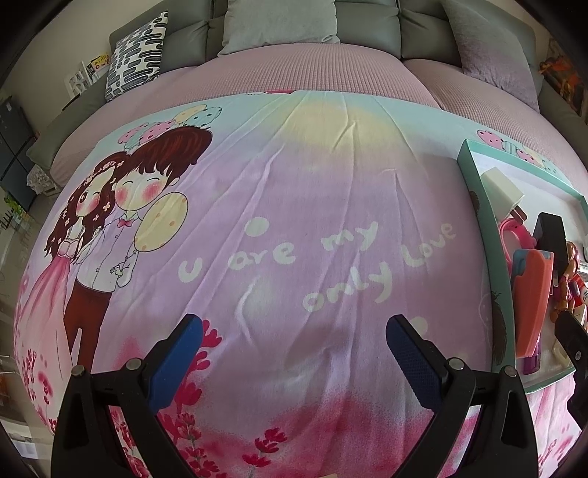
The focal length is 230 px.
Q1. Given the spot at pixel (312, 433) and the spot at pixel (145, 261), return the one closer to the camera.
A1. the spot at pixel (312, 433)

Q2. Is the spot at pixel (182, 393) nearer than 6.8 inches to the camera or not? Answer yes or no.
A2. yes

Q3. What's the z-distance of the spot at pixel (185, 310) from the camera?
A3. roughly 5.6 inches

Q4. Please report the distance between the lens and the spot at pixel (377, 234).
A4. roughly 6.1 inches

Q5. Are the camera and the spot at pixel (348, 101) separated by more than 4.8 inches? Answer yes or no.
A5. yes

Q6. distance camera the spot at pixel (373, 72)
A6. roughly 12.8 inches

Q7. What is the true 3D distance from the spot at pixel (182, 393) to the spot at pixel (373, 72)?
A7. roughly 21.8 inches

